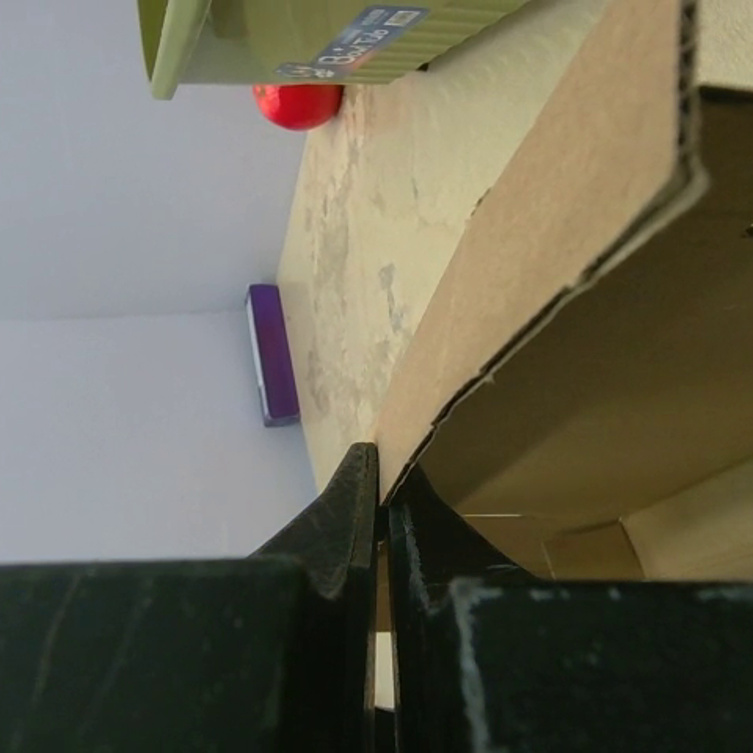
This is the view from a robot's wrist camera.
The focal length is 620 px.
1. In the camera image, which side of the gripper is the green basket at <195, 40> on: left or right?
left
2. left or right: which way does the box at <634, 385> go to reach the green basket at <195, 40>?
left
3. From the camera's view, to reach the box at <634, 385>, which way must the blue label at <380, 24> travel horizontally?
right
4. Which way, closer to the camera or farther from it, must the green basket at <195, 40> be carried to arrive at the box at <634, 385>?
closer
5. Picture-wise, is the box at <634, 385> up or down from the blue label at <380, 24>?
down
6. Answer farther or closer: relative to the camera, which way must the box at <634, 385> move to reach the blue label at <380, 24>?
farther
